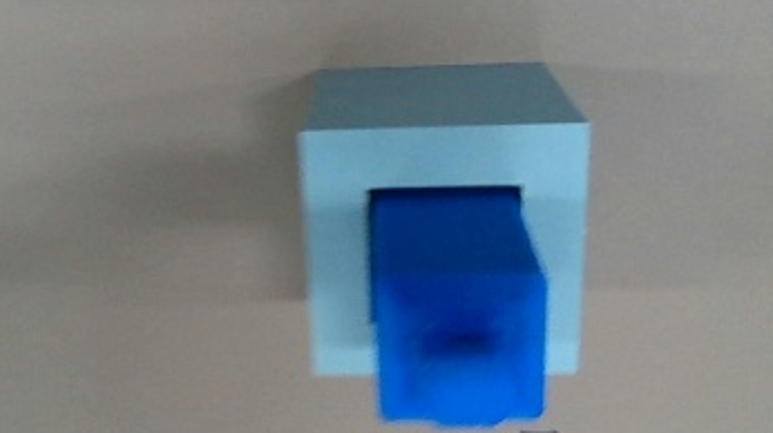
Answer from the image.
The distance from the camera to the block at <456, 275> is 22.7 cm.
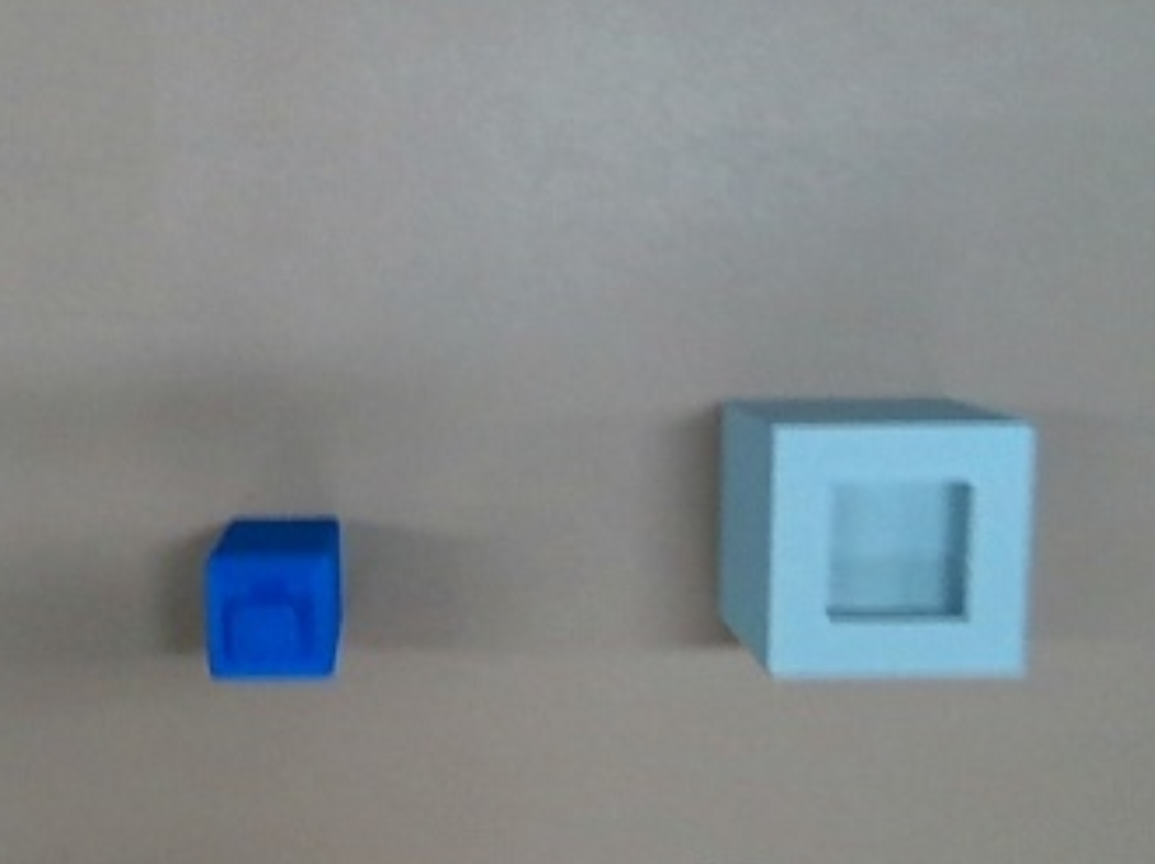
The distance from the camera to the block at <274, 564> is 48.7 cm.
